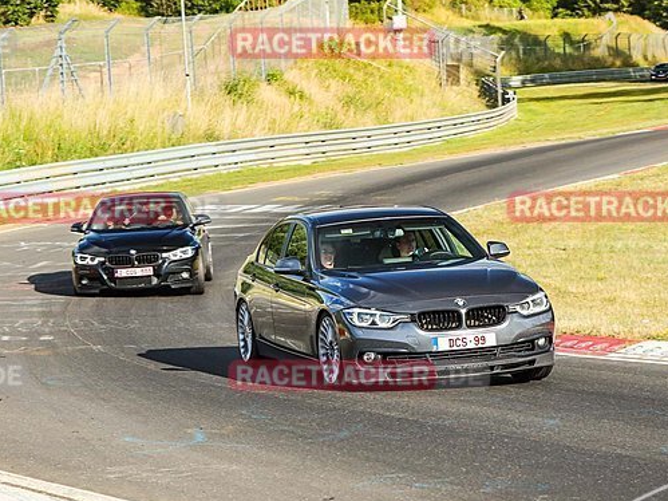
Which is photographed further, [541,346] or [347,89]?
[347,89]

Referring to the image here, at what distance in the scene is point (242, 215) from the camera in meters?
31.5

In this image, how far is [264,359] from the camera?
14234 millimetres

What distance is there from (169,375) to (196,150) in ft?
90.6

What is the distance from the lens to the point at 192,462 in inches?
372

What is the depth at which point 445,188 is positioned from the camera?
112 ft

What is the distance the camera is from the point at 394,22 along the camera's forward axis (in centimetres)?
6414

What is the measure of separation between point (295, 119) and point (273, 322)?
36284 millimetres

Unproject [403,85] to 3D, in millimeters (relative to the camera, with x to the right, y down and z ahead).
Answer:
(2908, -6906, 60284)

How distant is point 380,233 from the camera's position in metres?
13.4

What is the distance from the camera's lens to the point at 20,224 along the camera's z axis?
32448 millimetres

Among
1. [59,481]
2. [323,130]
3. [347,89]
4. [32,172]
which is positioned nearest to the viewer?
[59,481]

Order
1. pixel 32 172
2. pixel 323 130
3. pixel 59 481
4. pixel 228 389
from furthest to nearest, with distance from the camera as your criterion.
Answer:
pixel 323 130 → pixel 32 172 → pixel 228 389 → pixel 59 481

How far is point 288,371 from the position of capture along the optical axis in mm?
13652

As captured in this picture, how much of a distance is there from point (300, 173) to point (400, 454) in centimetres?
3148

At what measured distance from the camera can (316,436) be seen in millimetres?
10256

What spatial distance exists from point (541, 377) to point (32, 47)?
6001 centimetres

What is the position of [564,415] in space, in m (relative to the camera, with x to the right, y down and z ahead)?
(1.69, 1.21, 10.56)

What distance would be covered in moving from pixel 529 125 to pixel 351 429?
4847cm

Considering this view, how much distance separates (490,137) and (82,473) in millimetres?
44504

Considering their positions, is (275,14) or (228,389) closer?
(228,389)

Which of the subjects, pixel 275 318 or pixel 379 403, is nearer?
pixel 379 403

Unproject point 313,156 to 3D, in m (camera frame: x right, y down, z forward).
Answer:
(-0.62, -2.90, 44.34)
